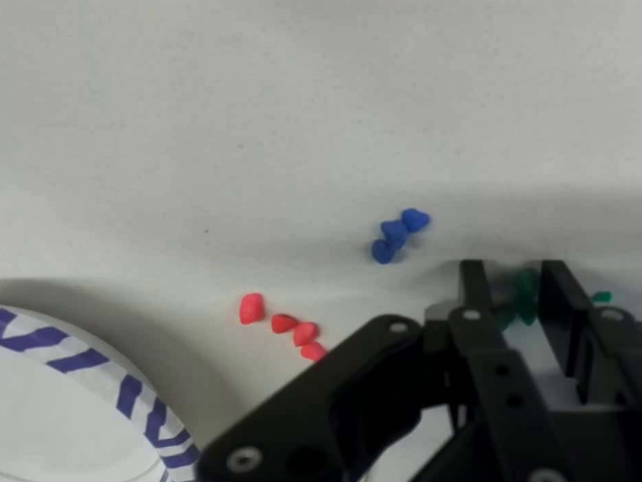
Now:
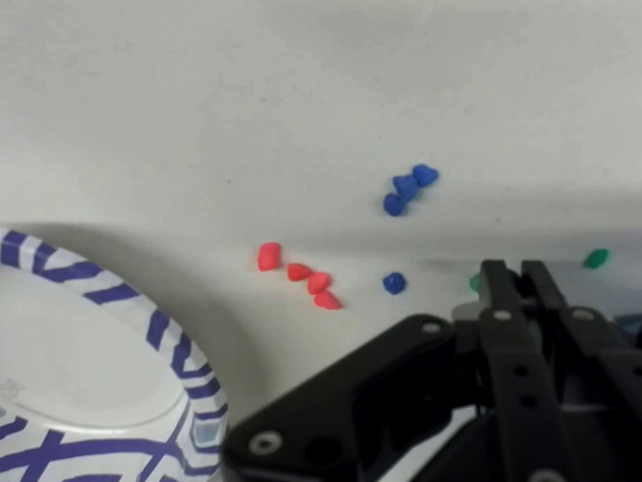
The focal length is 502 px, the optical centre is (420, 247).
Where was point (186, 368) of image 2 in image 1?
[161, 436]
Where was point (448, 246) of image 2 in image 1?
[442, 291]
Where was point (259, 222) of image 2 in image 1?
[240, 273]
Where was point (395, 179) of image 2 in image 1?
[383, 225]
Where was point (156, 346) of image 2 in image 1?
[127, 414]
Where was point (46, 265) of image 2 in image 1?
[5, 334]
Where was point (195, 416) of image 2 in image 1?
out of view
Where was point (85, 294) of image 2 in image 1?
[48, 363]
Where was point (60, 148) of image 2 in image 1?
[23, 202]
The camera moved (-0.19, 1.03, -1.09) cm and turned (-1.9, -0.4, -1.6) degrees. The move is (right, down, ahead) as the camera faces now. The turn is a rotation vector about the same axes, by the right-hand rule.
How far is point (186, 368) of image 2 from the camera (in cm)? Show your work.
In image 1: (161, 436)
Lens distortion: small
Without the rotation = (161, 436) rotated by (1.9, 0.4, 1.6) degrees = (164, 409)
Shift in y = 409 - 368 = 41 px
Pixels from centre = 409 - 247 = 162 px
Depth = (focal length × move down - pixels from centre × move ahead) / shift = (502 × 1.03 - 162 × (-1.09)) / 41 = (517.06 - (-176.58)) / 41 = 693.64 / 41 = 16.9 cm
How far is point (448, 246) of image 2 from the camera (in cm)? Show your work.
In image 1: (442, 291)
Lens distortion: small
Without the rotation = (442, 291) rotated by (1.9, 0.4, 1.6) degrees = (444, 275)
Shift in y = 275 - 246 = 29 px
Pixels from centre = 275 - 247 = 28 px
Depth = (focal length × move down - pixels from centre × move ahead) / shift = (502 × 1.03 - 28 × (-1.09)) / 29 = (517.06 - (-30.52)) / 29 = 547.58 / 29 = 18.9 cm
